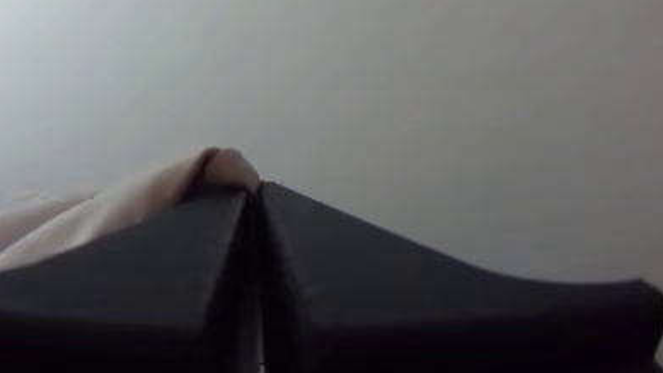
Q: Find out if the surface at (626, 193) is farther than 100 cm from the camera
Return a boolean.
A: False
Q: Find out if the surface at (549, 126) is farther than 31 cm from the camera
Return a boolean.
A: True
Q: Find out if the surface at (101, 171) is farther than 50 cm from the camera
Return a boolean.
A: True
